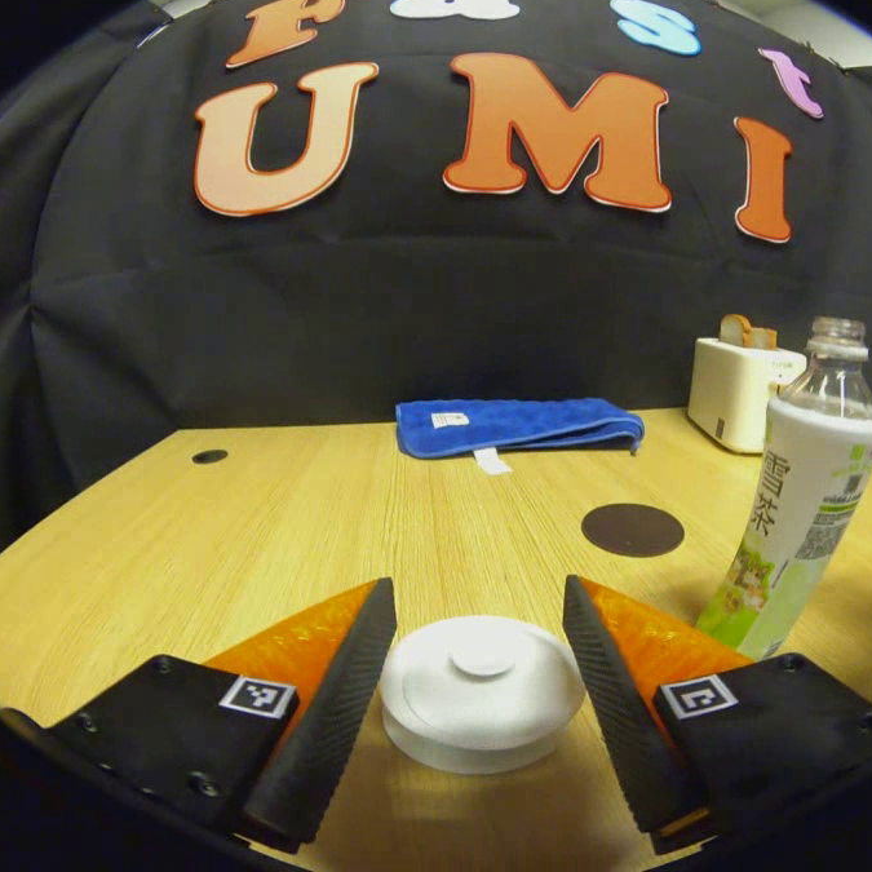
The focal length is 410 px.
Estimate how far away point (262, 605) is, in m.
0.249
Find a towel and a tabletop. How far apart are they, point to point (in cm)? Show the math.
Towel: pixel (519, 424), depth ~ 60.3 cm
Tabletop: pixel (268, 523), depth ~ 36.8 cm
Gap in the image plane ~ 29.7 cm
Depth gap = 60.3 - 36.8 = 23.5 cm
Straight-line distance = sqrt(gap in the image plane**2 + depth gap**2) = sqrt(29.7**2 + 23.5**2) = 37.9 cm
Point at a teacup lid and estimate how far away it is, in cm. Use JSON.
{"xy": [481, 689], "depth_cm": 12.2}
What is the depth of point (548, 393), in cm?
67.2
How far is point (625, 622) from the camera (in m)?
0.105
